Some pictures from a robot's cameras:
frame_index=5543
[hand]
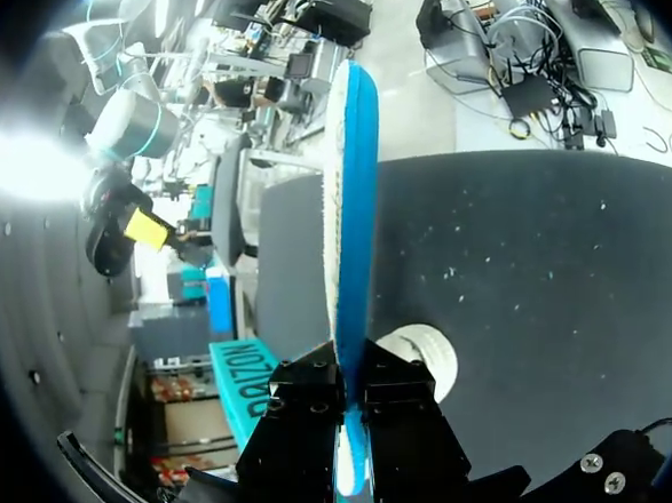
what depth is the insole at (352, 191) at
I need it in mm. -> 68
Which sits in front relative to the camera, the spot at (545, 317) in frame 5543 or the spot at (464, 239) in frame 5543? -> spot at (545, 317) in frame 5543
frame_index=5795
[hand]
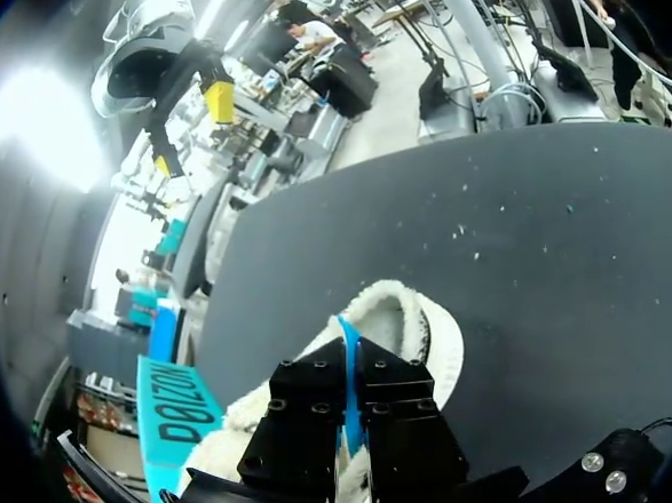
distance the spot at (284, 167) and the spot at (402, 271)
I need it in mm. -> 2176
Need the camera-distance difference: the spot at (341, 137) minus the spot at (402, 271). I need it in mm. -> 1735
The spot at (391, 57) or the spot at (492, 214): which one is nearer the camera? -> spot at (492, 214)
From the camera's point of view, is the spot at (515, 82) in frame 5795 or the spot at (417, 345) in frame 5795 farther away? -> spot at (515, 82) in frame 5795
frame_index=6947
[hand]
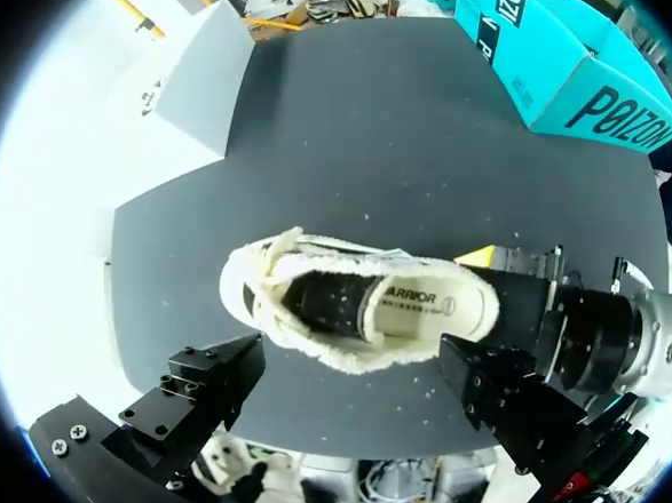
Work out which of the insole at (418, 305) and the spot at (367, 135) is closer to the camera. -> insole at (418, 305)
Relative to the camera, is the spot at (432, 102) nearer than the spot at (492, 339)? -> Nope
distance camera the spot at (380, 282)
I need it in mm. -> 168
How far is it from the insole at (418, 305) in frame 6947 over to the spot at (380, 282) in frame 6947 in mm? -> 60
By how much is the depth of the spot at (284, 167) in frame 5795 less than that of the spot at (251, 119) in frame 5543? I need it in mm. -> 525
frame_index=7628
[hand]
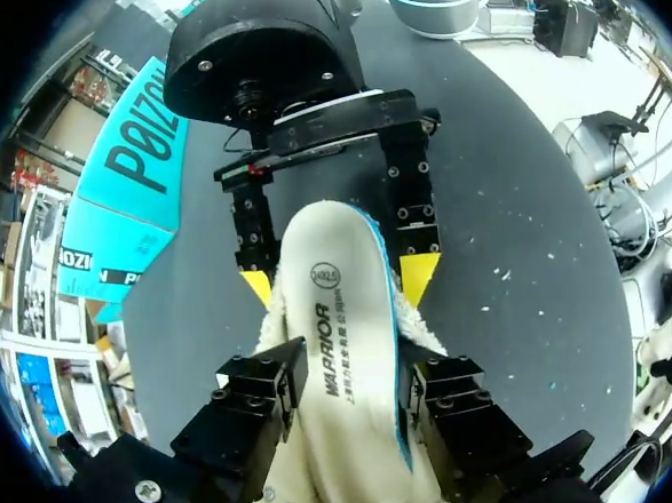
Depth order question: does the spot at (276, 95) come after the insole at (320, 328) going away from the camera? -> Nope
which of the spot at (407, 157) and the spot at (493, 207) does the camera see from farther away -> spot at (493, 207)
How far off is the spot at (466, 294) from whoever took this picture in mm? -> 133
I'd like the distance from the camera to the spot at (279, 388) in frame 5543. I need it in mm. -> 68
